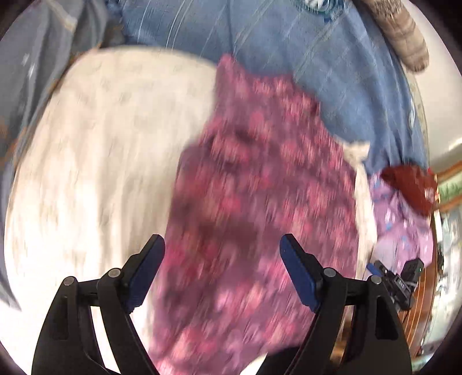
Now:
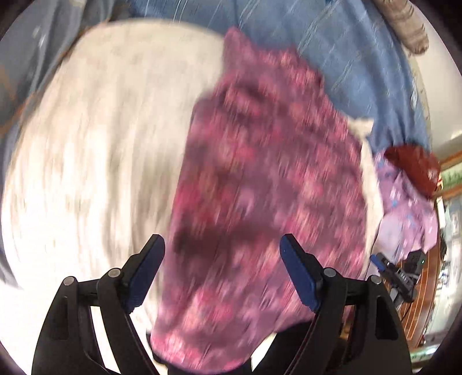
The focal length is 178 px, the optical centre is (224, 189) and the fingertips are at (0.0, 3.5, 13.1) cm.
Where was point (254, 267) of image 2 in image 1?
[236, 309]
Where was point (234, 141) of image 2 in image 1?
[221, 192]
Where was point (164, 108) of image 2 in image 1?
[151, 157]
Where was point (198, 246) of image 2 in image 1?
[183, 296]
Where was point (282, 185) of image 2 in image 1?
[269, 230]
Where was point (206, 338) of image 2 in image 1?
[192, 366]
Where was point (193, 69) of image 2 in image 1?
[182, 109]
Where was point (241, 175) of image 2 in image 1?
[226, 227]
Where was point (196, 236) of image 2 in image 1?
[181, 289]
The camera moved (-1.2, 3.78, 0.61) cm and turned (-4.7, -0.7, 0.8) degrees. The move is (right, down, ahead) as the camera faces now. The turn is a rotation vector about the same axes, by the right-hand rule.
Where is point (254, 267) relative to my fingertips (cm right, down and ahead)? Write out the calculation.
Match in image 1: (236, 309)
Lens distortion: too large to triangulate
Estimated depth ~ 16.0 cm
Right of the camera ~ 2.9 cm
Down from the camera ~ 7.6 cm
From the fingertips = (right, down, depth) - fingertips = (2.9, 7.6, 16.0) - (0.0, 3.5, 13.1) = (2.9, 4.1, 2.9) cm
Between the fingers? no
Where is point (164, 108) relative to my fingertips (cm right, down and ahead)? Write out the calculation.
Match in image 1: (151, 157)
Lens distortion: too large to triangulate
Estimated depth ~ 15.9 cm
Right of the camera ~ -6.0 cm
Down from the camera ~ -8.2 cm
From the fingertips = (right, down, depth) - fingertips = (-6.0, -8.2, 15.9) - (0.0, 3.5, 13.1) = (-6.0, -11.7, 2.8) cm
Between the fingers? no
